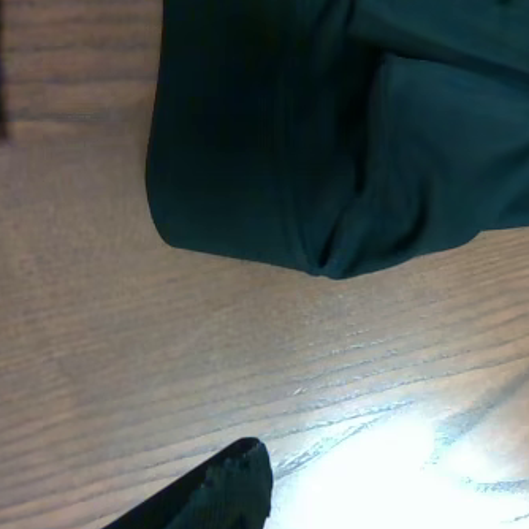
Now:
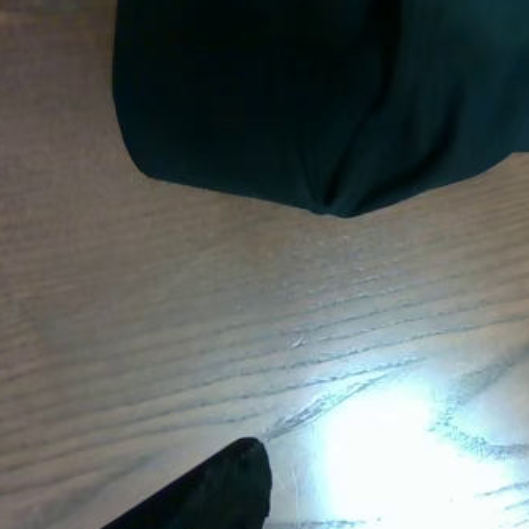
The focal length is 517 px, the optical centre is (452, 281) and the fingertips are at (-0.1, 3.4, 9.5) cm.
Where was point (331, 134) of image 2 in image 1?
[324, 210]
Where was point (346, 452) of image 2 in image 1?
[344, 491]
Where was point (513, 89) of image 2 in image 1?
[476, 180]
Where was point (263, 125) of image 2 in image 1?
[268, 204]
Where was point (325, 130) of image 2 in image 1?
[319, 208]
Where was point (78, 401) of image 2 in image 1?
[104, 448]
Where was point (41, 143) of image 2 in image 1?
[86, 225]
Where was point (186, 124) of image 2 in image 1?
[204, 204]
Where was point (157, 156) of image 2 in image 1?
[179, 228]
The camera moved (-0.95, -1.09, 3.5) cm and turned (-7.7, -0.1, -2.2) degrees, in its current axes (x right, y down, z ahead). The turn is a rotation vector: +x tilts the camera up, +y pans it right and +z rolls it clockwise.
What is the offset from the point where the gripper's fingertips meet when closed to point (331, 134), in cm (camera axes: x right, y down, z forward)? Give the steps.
In image 1: (324, 210)
Lens distortion: small
Without the rotation = (324, 210) rotated by (7.7, 0.1, 2.2) degrees = (326, 132)
Disparity in x = 326 - 331 = -5 px, too small to triangulate
Depth ~ 20.9 cm
Right of the camera = (x - centre x) * depth / focal length = (331 - 452) * 20.9 / 517 = -4.9 cm
Down from the camera = (y - centre y) * depth / focal length = (134 - 281) * 20.9 / 517 = -5.9 cm
From the fingertips = (right, down, depth) - fingertips = (-4.9, -5.9, 20.9) - (-0.1, 3.4, 9.5) = (-4.8, -9.3, 11.4) cm
Would the fingertips close on that exact spot? no
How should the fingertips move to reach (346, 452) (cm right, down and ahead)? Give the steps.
In image 1: (344, 491)
Lens distortion: small
Without the rotation = (344, 491) rotated by (7.7, 0.1, 2.2) degrees = (343, 410)
Disparity in y = 410 - 452 = -42 px
Pixels from centre = 410 - 281 = 129 px
Depth = (focal length * move down - pixels from centre * move ahead) / disparity = (517 * (-1.09) - 129 * 3.5) / (-42) = (-563.53 - 451.5) / (-42) = -1015.03 / (-42) = 24.2 cm
Right of the camera = (x - centre x) * depth / focal length = (346 - 452) * 24.2 / 517 = -5.0 cm
Down from the camera = (y - centre y) * depth / focal length = (452 - 281) * 24.2 / 517 = 8.0 cm
From the fingertips = (right, down, depth) - fingertips = (-5.0, 8.0, 24.2) - (-0.1, 3.4, 9.5) = (-4.9, 4.6, 14.7) cm
Would the fingertips close on that exact spot? no
